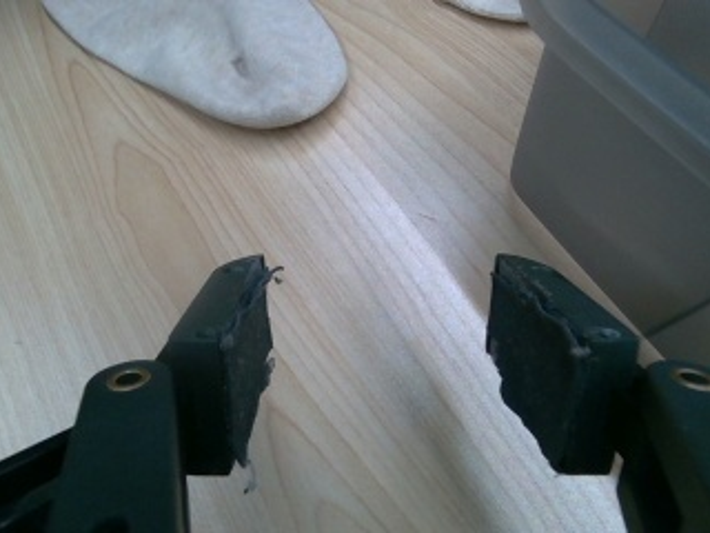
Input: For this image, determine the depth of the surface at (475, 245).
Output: About 0.165 m
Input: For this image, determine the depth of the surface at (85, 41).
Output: About 0.221 m
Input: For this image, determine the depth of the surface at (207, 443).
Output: About 0.075 m
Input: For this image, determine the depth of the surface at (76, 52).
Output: About 0.221 m
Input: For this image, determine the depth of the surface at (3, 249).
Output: About 0.182 m
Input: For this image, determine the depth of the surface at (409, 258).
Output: About 0.165 m
